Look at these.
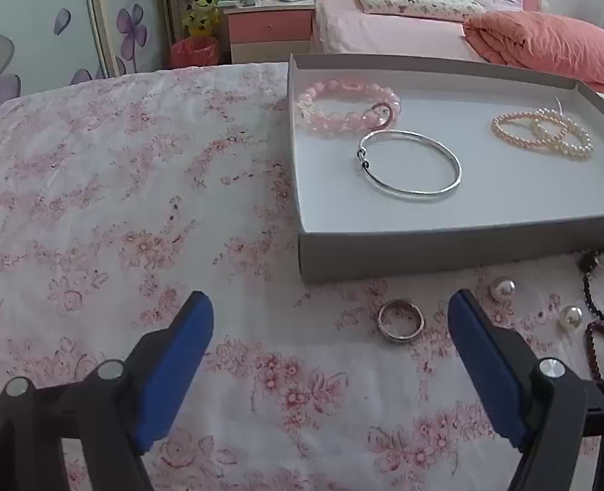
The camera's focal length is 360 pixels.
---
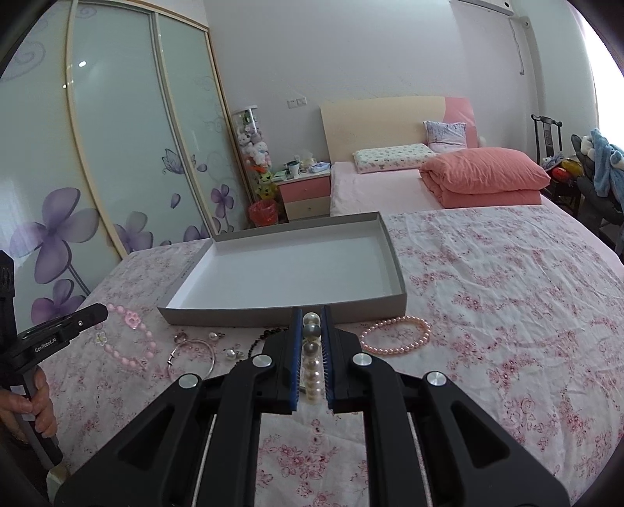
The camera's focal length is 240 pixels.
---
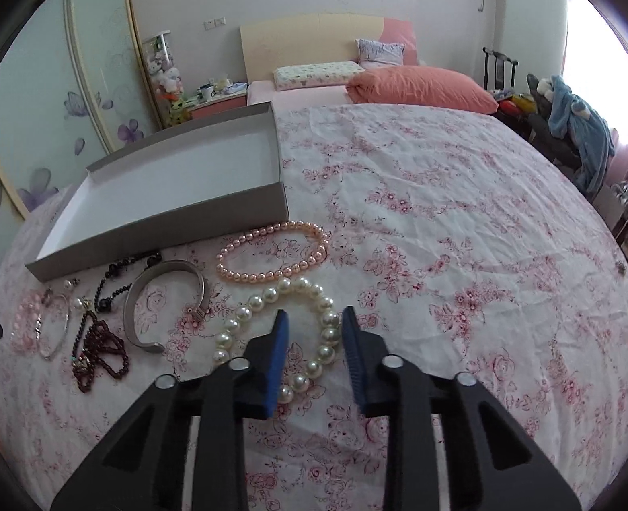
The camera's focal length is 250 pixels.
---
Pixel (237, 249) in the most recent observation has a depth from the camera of 166 millimetres.
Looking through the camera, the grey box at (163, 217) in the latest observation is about 146 millimetres away.
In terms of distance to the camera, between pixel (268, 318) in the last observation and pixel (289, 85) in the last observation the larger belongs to pixel (289, 85) in the last observation.
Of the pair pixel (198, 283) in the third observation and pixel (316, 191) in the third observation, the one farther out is pixel (316, 191) in the third observation.
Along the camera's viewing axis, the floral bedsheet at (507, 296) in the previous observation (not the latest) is 217 millimetres out.
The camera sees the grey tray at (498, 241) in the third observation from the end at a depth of 158 millimetres.
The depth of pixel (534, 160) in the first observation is 236 millimetres.
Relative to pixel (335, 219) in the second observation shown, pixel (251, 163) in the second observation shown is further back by 1652 millimetres.
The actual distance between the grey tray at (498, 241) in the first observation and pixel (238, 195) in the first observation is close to 149 millimetres.
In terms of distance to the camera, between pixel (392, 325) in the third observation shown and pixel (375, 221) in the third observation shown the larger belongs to pixel (375, 221) in the third observation shown.
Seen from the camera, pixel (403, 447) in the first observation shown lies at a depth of 123 millimetres.
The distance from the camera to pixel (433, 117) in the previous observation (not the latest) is 1743 millimetres.
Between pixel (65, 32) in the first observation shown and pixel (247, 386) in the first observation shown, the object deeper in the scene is pixel (65, 32) in the first observation shown.
